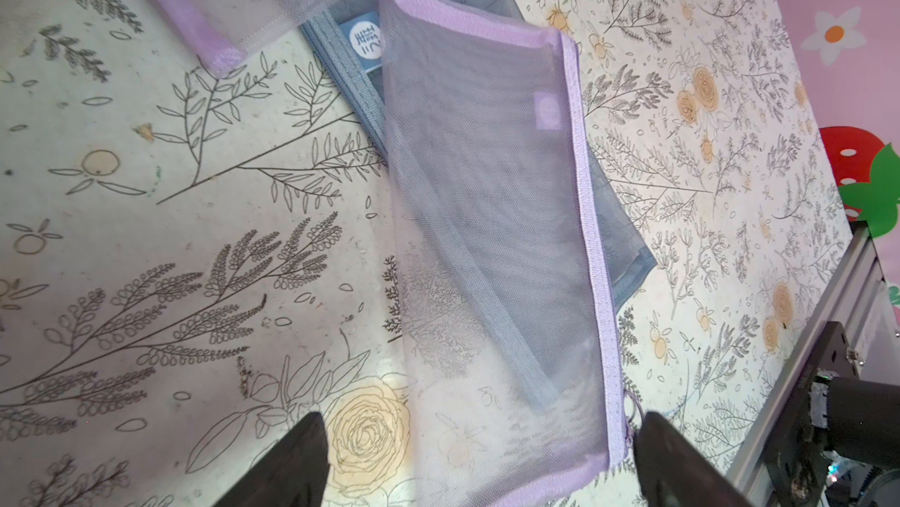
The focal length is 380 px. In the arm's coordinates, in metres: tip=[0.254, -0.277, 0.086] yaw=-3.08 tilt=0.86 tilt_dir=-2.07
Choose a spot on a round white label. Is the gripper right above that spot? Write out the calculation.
Round white label: pixel (363, 33)
Going straight down, the gripper lands at: (393, 378)
Gap right in the picture ≈ -0.025 m
Gap up in the picture ≈ 0.139 m
Picture right, in the arm's axes = (cos(yaw), sin(yaw)) = (cos(-3.08), sin(-3.08)) = (-0.998, -0.062)
Picture up, in the arm's axes = (-sin(yaw), cos(yaw)) = (0.062, -0.998)
Move = gap right × picture right + gap up × picture up = -0.025 × (-0.998, -0.062) + 0.139 × (0.062, -0.998) = (0.034, -0.137) m
Goal = tip + move = (0.254, -0.277) + (0.034, -0.137) = (0.288, -0.414) m
Length of the move = √(0.034² + (-0.137)²) = 0.141 m
Lined up (within 0.02 m)? 0.141 ≥ 0.02, so no
